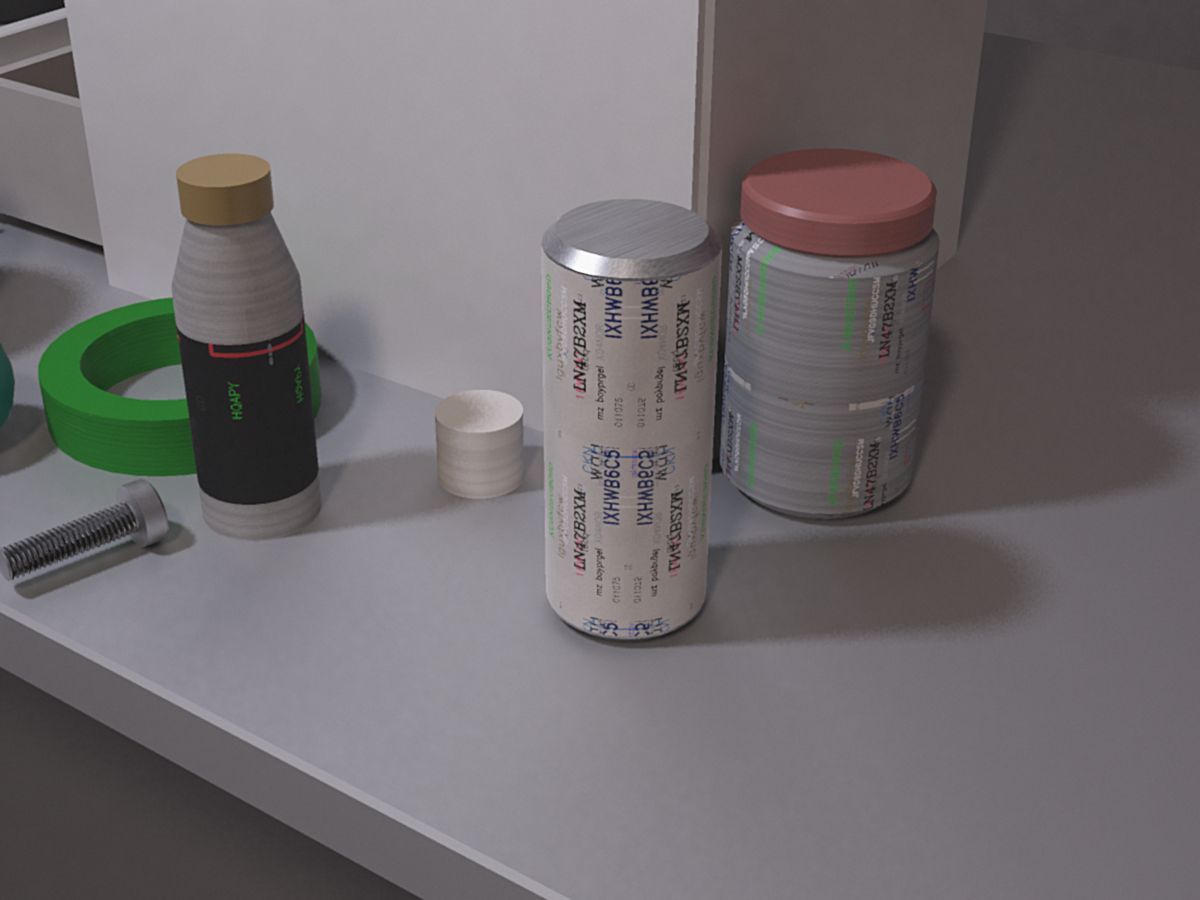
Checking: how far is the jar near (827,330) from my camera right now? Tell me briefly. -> Close to 55.4cm.
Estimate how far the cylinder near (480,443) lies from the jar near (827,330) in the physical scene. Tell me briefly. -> My estimate is 13.2cm.
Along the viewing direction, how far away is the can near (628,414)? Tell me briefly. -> I'd say 48.8cm.
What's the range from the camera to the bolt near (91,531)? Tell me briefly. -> Somewhere near 56.3cm.
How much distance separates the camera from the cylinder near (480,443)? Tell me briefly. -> Somewhere near 59.7cm.
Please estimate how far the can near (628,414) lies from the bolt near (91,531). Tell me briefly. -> ~20.0cm
